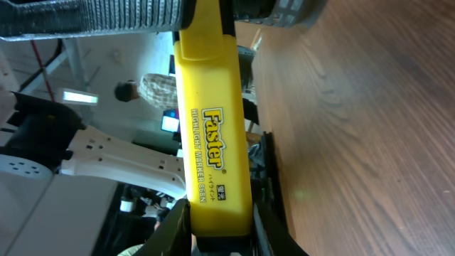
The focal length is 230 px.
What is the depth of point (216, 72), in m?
0.081
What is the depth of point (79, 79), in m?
3.762
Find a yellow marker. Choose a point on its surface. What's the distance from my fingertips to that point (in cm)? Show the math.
Where the fingertips would meet: pixel (225, 211), depth ≈ 9.5 cm
Yellow marker: pixel (209, 89), depth ≈ 8.1 cm
Ahead = object depth - fingertip depth = 8.1 - 9.5 = -1.4 cm
Right of the fingertips ≈ -0.6 cm
Down from the fingertips ≈ -4.8 cm
Distance = sqrt(ahead^2 + right^2 + down^2) = sqrt((-1.4)^2 + (-0.6)^2 + (-4.8)^2) = 5.0 cm
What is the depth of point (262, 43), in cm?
76.8
